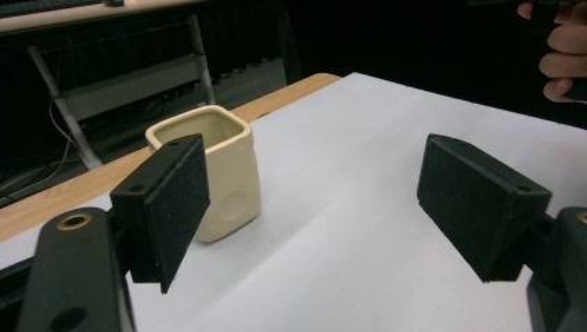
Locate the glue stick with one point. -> no glue stick in this image
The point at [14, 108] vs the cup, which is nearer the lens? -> the cup
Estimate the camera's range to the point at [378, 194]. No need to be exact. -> 352 millimeters
